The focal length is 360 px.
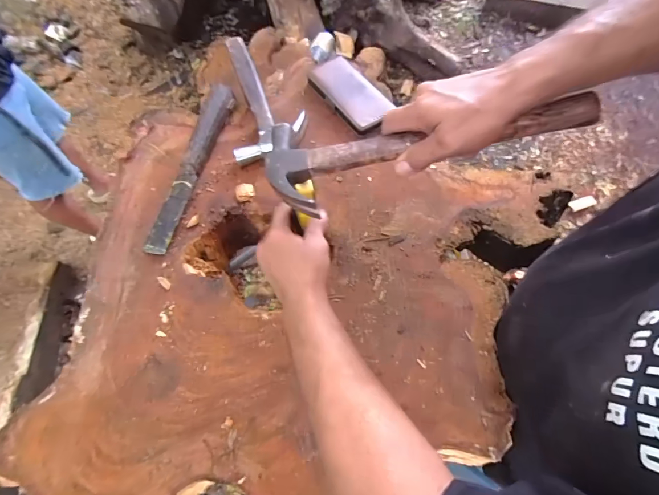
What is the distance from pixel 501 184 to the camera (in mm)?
535

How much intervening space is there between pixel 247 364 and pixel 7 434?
281 mm

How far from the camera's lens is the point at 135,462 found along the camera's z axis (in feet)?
1.338

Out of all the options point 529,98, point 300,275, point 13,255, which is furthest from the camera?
point 13,255

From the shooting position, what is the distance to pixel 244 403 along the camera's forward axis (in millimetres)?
430

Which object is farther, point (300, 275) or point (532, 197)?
point (532, 197)

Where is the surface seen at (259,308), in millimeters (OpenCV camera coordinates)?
(-93, 80, 477)

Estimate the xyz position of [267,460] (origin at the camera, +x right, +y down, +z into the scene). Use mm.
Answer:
(-69, 239, 404)

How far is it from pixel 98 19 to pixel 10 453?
2.508 m

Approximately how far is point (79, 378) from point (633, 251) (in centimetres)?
58.0

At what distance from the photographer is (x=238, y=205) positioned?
1.801 ft

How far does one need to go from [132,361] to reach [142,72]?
6.576ft

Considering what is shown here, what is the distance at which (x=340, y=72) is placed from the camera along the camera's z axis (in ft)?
2.055

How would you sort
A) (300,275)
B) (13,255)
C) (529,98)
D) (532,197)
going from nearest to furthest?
1. (529,98)
2. (300,275)
3. (532,197)
4. (13,255)

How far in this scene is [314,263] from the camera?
0.415 metres

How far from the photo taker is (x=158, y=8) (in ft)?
5.802

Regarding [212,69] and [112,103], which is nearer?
[212,69]

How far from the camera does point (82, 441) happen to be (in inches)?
16.39

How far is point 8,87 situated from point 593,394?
132.8 cm

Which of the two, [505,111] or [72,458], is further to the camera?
[72,458]

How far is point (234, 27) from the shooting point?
213.0 centimetres

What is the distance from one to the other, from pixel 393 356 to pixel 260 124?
401 millimetres

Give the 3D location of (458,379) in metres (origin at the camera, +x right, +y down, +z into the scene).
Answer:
(0.153, 0.157, 0.428)
